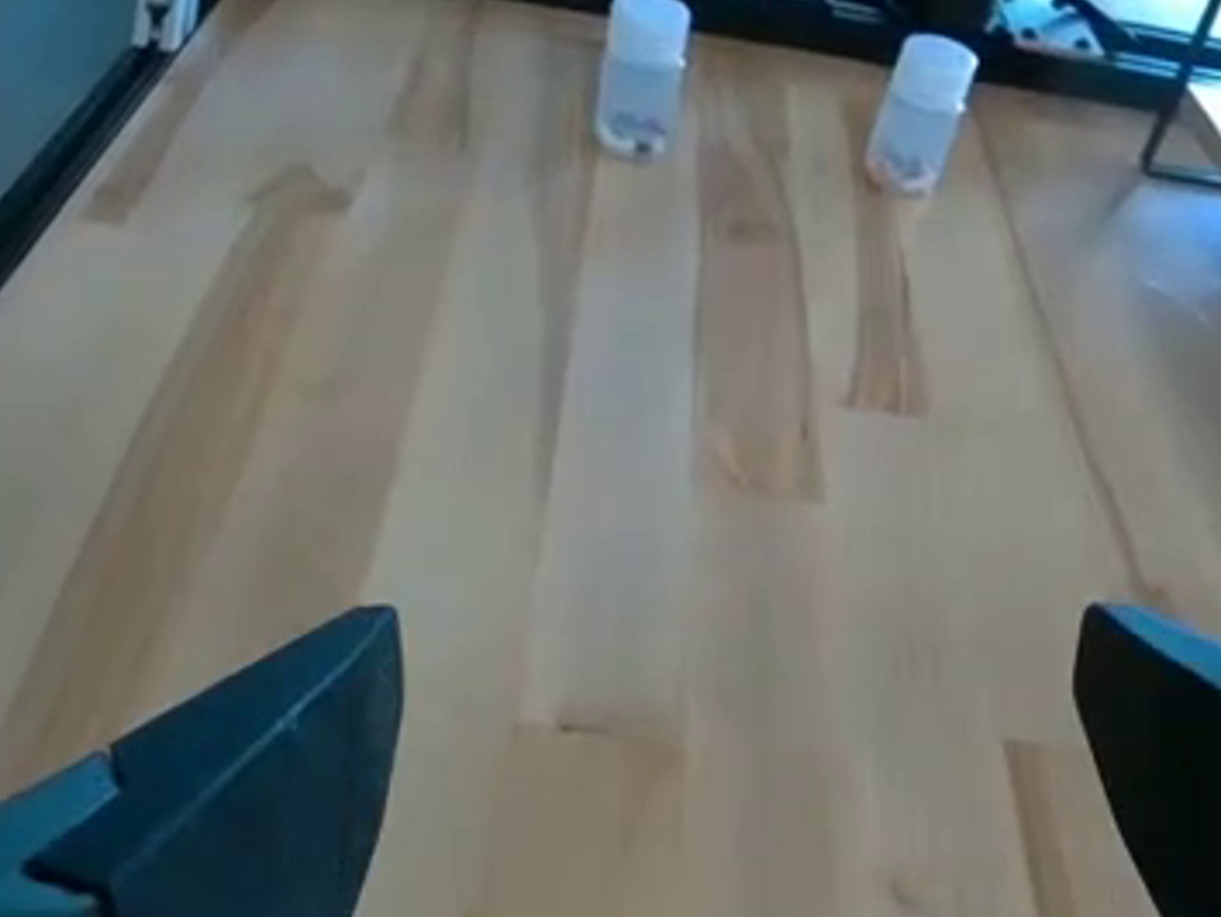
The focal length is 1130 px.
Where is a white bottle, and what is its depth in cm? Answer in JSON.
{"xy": [932, 74], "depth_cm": 47.0}
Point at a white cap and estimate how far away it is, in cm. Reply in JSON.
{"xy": [650, 18], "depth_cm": 45.2}
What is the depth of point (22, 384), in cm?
33.6
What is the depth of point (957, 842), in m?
0.279
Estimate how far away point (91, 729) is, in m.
0.264
